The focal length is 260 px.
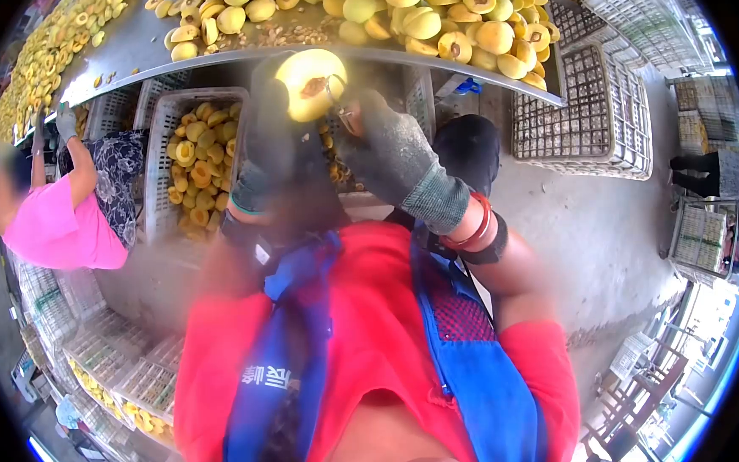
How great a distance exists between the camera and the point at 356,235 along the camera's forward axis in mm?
445

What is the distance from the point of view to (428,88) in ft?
1.92

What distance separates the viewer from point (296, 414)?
0.502 ft

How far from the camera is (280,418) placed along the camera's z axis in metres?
0.14

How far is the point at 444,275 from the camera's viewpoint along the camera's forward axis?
13.72 inches

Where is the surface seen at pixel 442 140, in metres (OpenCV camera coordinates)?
(0.146, -0.179, 0.481)

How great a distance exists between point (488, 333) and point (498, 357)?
36 mm

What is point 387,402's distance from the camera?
161 millimetres

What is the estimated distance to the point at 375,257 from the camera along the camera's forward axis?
380 mm

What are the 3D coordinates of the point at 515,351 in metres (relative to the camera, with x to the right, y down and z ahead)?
(0.157, 0.130, 0.225)

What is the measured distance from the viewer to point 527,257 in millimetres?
972

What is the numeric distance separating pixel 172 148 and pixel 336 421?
881 millimetres

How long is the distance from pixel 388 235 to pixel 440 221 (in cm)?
22.2

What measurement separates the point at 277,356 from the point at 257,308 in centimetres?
7.7

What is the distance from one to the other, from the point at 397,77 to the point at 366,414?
3.132 feet

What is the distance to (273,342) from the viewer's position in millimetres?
212

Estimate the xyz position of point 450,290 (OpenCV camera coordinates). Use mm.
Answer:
(102, 75, 311)
